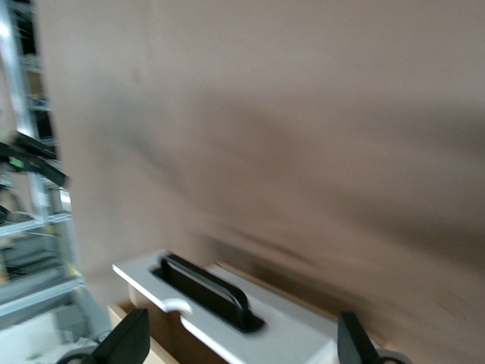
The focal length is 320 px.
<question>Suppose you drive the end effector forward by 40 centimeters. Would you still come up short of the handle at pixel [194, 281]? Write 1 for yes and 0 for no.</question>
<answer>0</answer>
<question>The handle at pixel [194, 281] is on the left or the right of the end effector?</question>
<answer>left</answer>
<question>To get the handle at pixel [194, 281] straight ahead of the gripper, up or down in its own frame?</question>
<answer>down</answer>
